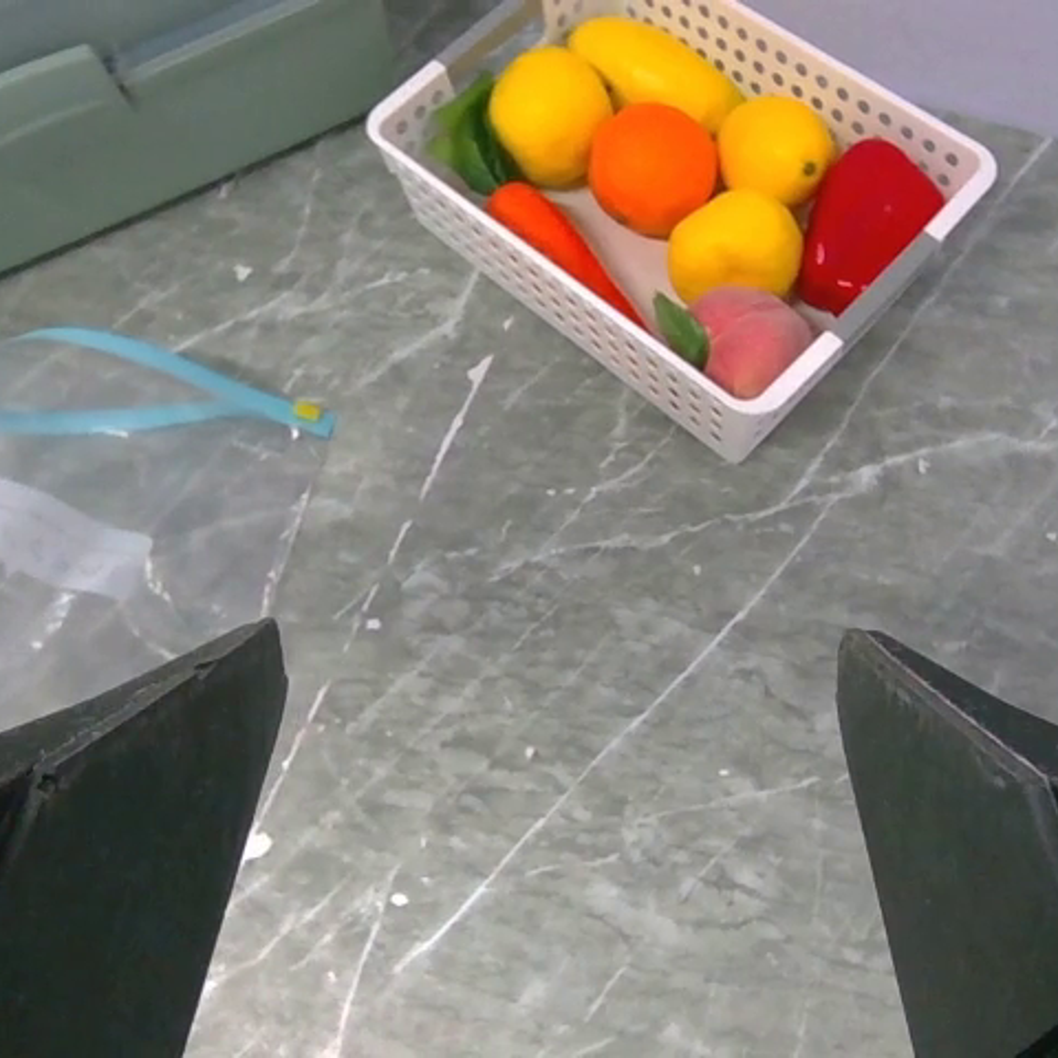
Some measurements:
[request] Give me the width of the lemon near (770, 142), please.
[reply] 6.7 cm.
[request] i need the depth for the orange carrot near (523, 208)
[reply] 55.7 cm.
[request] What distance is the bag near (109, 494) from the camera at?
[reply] 56.3 cm.
